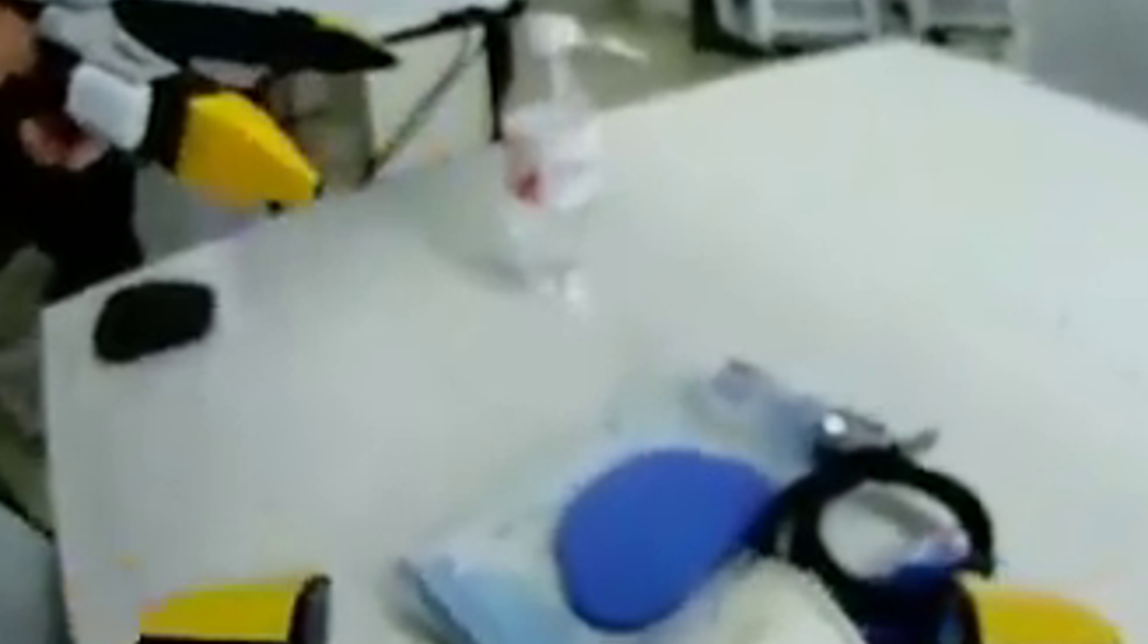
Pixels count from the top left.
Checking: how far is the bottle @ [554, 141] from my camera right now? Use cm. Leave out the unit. 43.7
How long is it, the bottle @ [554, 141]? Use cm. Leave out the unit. 17.9
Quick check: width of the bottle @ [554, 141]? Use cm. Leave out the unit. 5.8
